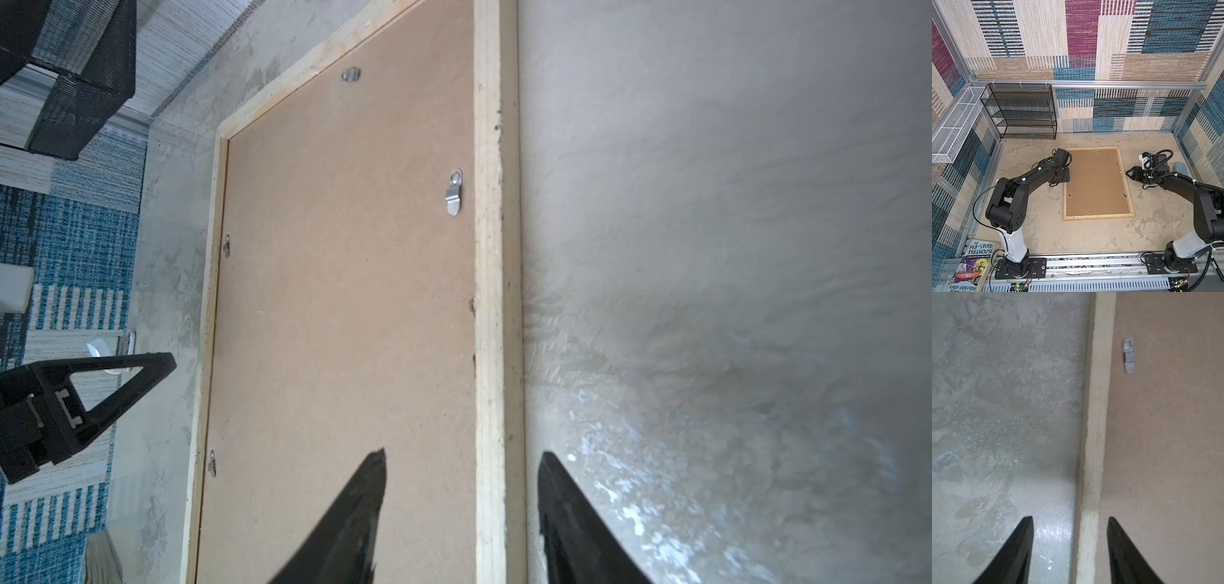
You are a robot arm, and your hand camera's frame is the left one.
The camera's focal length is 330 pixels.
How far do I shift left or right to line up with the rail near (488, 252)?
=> Right 0.6 in
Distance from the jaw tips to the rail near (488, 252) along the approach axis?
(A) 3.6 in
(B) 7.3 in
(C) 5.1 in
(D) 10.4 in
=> (A)
